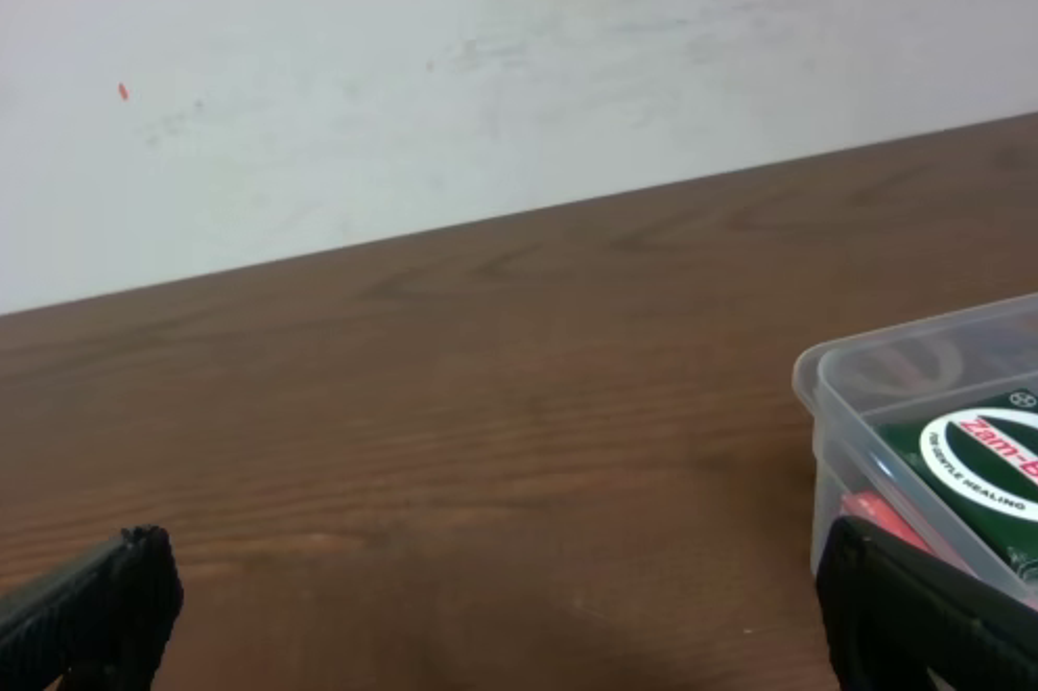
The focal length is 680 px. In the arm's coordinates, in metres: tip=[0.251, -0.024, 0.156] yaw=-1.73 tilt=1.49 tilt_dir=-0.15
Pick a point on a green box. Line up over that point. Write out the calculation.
Green box: pixel (1034, 483)
Spot straight below the gripper: below the image
Offset right in the image: about 0.164 m
Offset up in the image: about 0.092 m
Image right, in the arm's axes = (cos(yaw), sin(yaw)) = (cos(-1.73), sin(-1.73)) = (-0.159, -0.987)
Image up, in the arm's axes = (-sin(yaw), cos(yaw)) = (0.987, -0.159)
Move = offset right * image right + offset up * image up = 0.164 * (-0.159, -0.987) + 0.092 * (0.987, -0.159) = (0.065, -0.176) m
Goal = tip + move = (0.251, -0.024) + (0.065, -0.176) = (0.316, -0.200) m
Distance to move = sqrt(0.065^2 + (-0.176)^2) = 0.188 m
Already lined up (within 0.02 m)? 0.188 >= 0.02, so no
